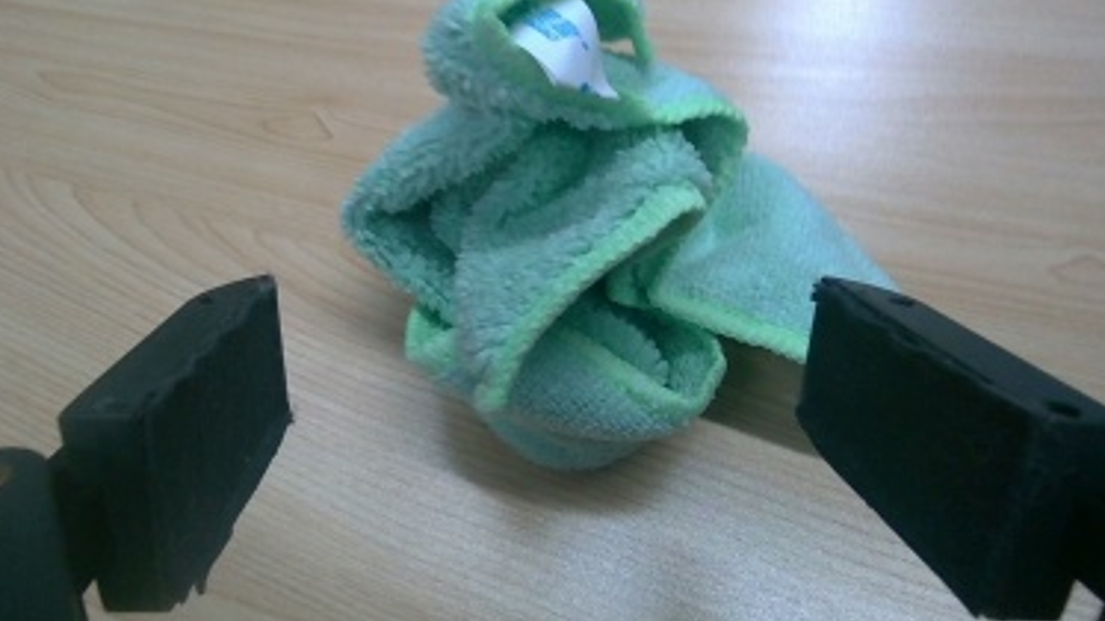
Input: Does the towel located at (571, 217) have a width larger than 1.7 inches?
A) No
B) Yes
Output: B
Input: Which vertical direction in the frame gets the towel located at (571, 217) over to the small white tag?
A) up
B) down
Output: A
